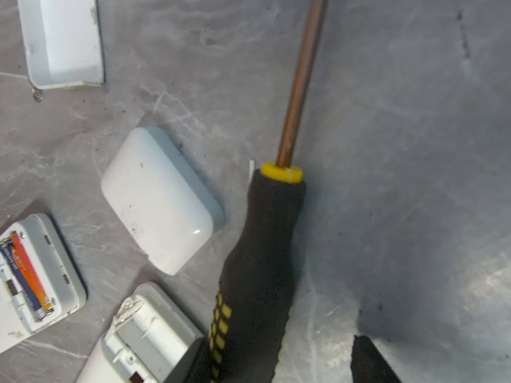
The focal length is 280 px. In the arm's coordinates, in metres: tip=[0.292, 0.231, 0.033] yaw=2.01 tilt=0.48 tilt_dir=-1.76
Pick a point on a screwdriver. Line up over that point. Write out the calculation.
Screwdriver: pixel (258, 272)
Spot straight below the gripper: (282, 344)
Offset right in the picture ≈ -0.006 m
Offset up in the picture ≈ 0.027 m
Picture right, in the arm's axes = (cos(yaw), sin(yaw)) = (cos(2.01), sin(2.01)) = (-0.425, 0.905)
Picture up, in the arm's axes = (-sin(yaw), cos(yaw)) = (-0.905, -0.425)
Move = offset right · picture right + offset up · picture up = -0.006 · (-0.425, 0.905) + 0.027 · (-0.905, -0.425) = (-0.022, -0.017) m
New position = tip + move = (0.292, 0.231) + (-0.022, -0.017) = (0.270, 0.214) m
Length of the move = √((-0.022)² + (-0.017)²) = 0.028 m
Already lined up (within 0.02 m)? 0.028 ≥ 0.02, so no
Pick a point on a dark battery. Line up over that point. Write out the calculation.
Dark battery: pixel (22, 276)
Spot straight below the gripper: (282, 344)
Offset right in the picture ≈ -0.152 m
Offset up in the picture ≈ -0.005 m (as if seen from straight overhead; perspective puts the point's pixel above the landing spot)
Picture right, in the arm's axes = (cos(yaw), sin(yaw)) = (cos(2.01), sin(2.01)) = (-0.425, 0.905)
Picture up, in the arm's axes = (-sin(yaw), cos(yaw)) = (-0.905, -0.425)
Move = offset right · picture right + offset up · picture up = -0.152 · (-0.425, 0.905) + (-0.005) · (-0.905, -0.425) = (0.069, -0.135) m
New position = tip + move = (0.292, 0.231) + (0.069, -0.135) = (0.361, 0.096) m
Length of the move = √(0.069² + (-0.135)²) = 0.152 m
Already lined up (within 0.02 m)? 0.152 ≥ 0.02, so no
